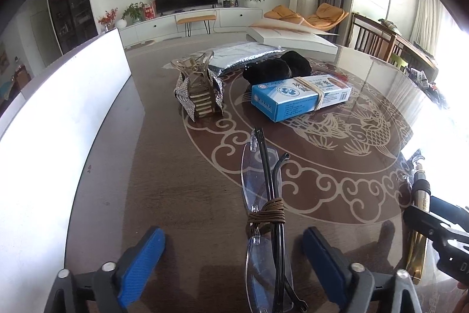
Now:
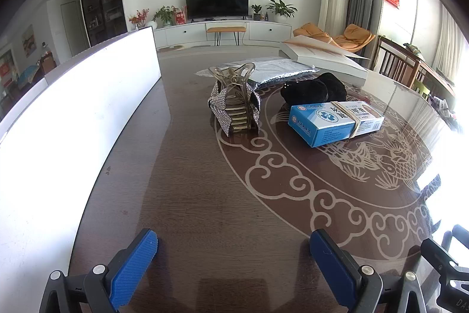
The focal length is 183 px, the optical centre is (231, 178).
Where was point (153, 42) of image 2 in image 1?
[120, 43]
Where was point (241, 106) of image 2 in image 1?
[206, 92]
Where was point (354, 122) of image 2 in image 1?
[317, 95]
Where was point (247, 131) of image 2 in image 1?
[212, 114]
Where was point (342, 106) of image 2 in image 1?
[305, 81]
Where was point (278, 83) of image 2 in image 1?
[243, 67]
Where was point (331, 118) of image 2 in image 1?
[293, 92]
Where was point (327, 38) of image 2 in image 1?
[298, 18]
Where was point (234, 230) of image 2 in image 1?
[204, 205]
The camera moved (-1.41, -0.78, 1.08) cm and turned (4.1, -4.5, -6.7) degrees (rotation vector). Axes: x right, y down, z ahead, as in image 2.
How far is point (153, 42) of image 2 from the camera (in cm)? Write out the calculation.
Match in image 1: (120, 43)
Lens distortion: too large to triangulate
Estimated depth ≈ 21.7 cm
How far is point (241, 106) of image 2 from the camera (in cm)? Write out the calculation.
Match in image 1: (206, 92)
Lens distortion: too large to triangulate
Estimated depth ≈ 16.3 cm
